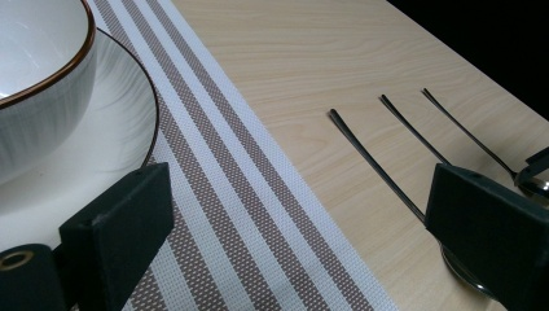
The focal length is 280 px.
<question>Range to the surface at (x=426, y=115), in m?</question>
<answer>0.320 m</answer>
<question>Work out how far the white plate at (x=123, y=122) is from the camera's viewpoint. Answer in m.</question>
<answer>0.153 m</answer>
<question>Give the depth of the surface at (x=71, y=152) relative to the camera. Answer in m.</question>
<answer>0.143 m</answer>
<question>Compare the surface at (x=326, y=292) with the surface at (x=535, y=147): which one is closer to the camera?</question>
<answer>the surface at (x=326, y=292)</answer>
<question>Not the pixel distance, the real one: how far is the white plate at (x=123, y=122) from the surface at (x=535, y=147), in m?</question>
<answer>0.475 m</answer>
<question>How far away from the viewer does the surface at (x=231, y=220) sit, in m?</question>
<answer>0.156 m</answer>
<question>Depth estimate for the surface at (x=87, y=128), please. Answer in m.</question>
<answer>0.152 m</answer>
